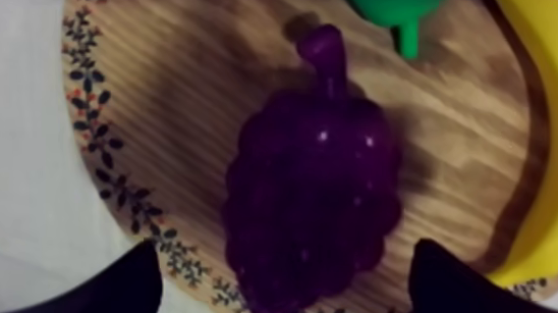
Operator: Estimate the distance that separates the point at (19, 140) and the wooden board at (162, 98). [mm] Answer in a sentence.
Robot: My estimate is 103mm.
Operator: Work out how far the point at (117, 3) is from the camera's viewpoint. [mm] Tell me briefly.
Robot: Maybe 155mm.
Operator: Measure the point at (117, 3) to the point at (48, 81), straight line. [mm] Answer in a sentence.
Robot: The distance is about 61mm.
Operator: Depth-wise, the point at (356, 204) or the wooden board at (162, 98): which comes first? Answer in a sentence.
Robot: The point at (356, 204) is closest.
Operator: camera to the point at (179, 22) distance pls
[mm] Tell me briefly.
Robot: Approximately 158mm.
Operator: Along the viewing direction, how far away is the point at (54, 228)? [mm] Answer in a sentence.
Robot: The depth is 209mm.
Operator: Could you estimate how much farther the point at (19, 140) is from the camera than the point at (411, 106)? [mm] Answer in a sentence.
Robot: The gap is 33mm.
